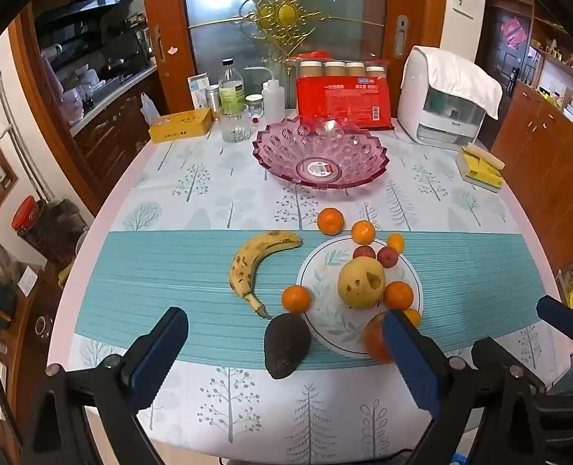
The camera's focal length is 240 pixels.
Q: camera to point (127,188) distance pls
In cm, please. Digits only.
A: 51.0
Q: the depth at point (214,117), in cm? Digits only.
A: 69.0
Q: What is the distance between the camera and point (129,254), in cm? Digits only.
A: 39.0
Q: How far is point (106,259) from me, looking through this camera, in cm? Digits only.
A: 38.2
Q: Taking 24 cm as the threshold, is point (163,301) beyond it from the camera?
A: yes
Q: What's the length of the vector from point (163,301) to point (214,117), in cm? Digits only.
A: 59.2
